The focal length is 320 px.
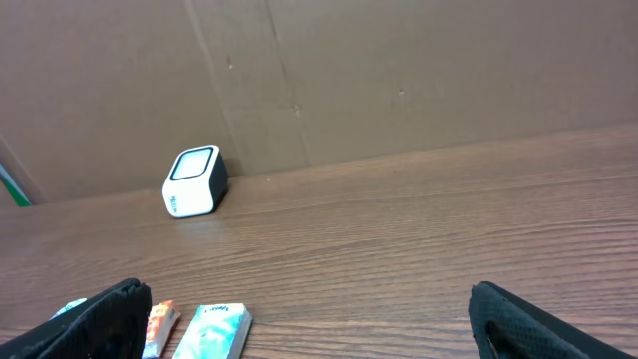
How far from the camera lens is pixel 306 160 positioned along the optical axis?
2.151ft

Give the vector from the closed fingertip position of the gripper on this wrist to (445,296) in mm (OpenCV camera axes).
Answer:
(121, 76, 207)

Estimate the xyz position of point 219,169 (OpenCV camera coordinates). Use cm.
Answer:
(-17.9, -1.7, 60.2)

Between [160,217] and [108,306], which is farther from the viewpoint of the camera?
[160,217]

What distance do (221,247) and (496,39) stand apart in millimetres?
520

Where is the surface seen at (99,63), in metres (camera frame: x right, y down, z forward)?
(-0.436, -0.230, 0.643)

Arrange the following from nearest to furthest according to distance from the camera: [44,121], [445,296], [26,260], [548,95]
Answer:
1. [445,296]
2. [548,95]
3. [26,260]
4. [44,121]

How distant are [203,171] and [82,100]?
0.370 m

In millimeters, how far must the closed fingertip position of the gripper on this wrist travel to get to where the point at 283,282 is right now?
290

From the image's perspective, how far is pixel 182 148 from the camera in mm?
701

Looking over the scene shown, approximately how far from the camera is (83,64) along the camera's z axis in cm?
65.2

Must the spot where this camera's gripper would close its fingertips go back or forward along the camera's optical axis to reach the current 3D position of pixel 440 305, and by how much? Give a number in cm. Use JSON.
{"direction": "forward", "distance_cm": 20.0}

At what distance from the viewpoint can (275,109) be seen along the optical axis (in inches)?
24.27

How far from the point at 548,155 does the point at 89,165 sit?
95.1 centimetres

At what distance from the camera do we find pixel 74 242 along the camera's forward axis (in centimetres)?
58.8

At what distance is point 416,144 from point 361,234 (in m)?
0.258

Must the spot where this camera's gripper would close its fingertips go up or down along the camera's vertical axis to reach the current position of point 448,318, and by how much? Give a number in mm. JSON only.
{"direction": "down", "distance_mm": 88}

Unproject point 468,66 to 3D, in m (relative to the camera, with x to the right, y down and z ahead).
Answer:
(0.245, -0.180, 0.519)

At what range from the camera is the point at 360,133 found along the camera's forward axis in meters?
0.607

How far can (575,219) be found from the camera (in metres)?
0.350

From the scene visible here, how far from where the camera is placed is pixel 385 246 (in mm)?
384

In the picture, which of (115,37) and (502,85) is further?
(115,37)

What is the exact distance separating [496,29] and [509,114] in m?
0.140

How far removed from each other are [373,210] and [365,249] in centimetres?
8.2

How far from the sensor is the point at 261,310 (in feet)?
1.116

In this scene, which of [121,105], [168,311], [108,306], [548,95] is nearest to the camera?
[108,306]

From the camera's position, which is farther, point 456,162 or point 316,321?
point 456,162
